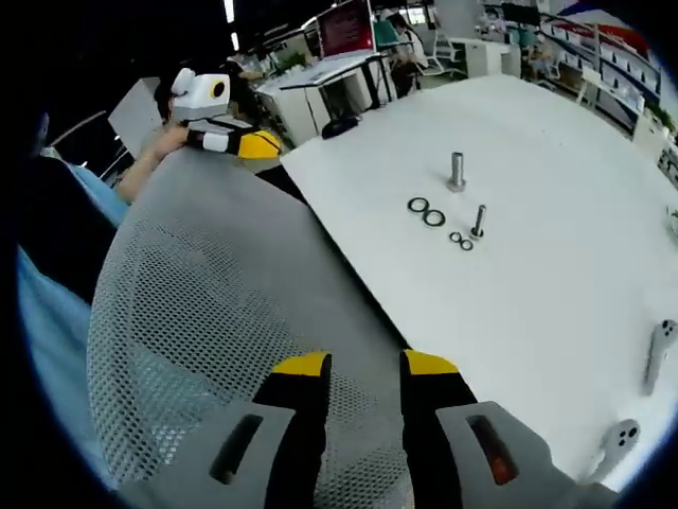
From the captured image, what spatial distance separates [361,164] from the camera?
44.6 centimetres

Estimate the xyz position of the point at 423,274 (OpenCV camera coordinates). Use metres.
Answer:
(0.086, 0.025, 0.277)

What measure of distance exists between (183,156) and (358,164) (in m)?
0.34

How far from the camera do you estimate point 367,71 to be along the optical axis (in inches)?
27.98

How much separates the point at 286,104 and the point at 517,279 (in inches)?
93.46

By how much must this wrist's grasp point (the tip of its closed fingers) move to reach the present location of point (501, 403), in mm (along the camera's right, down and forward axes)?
(145, 105, 35)

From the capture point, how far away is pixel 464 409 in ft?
0.17

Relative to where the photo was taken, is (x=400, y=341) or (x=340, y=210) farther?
(x=340, y=210)

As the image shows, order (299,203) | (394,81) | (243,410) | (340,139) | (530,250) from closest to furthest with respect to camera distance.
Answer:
(243,410), (530,250), (299,203), (340,139), (394,81)

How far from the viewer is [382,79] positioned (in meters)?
1.70

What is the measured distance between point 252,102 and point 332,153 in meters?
3.86

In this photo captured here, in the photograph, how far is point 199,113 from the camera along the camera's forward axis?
0.644 feet

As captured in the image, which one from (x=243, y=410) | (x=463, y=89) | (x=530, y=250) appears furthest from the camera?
(x=463, y=89)

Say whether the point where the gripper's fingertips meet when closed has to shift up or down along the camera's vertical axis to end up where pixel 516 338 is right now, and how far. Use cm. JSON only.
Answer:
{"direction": "down", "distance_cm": 4.1}

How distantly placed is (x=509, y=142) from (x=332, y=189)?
0.41 meters

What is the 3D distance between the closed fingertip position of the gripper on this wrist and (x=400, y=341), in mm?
150

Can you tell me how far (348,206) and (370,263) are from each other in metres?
0.13

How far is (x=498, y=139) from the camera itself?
0.39 metres

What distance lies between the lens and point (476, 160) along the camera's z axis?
1.199 ft

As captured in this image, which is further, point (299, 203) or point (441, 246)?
point (299, 203)

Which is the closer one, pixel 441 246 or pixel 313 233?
pixel 441 246

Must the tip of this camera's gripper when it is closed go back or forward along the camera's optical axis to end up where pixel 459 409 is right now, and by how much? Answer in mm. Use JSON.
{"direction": "back", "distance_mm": 76}

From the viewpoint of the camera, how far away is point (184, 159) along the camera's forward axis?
20.5cm

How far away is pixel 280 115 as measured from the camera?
1.97 m

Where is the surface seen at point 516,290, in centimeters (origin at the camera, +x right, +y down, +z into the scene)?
(19.9, 4.4, 22.5)

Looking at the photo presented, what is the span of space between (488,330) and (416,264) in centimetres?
12.6

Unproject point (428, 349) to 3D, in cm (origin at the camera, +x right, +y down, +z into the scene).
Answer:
(8.1, 10.6, 22.5)
